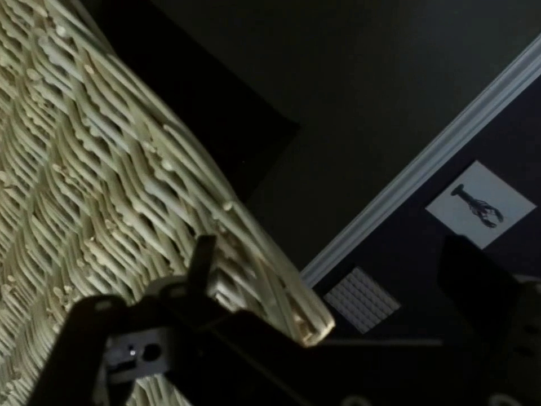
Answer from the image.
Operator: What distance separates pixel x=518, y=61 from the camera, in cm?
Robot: It's 123.2 centimetres away.
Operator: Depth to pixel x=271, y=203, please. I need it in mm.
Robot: Estimated at 1951 millimetres.
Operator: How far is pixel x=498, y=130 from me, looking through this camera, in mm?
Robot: Roughly 1318 millimetres.
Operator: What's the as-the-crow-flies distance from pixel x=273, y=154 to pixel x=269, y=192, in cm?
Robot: Best guess: 28.0 centimetres.
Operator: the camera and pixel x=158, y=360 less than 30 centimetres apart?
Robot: yes
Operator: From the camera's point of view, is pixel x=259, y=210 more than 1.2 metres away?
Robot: yes
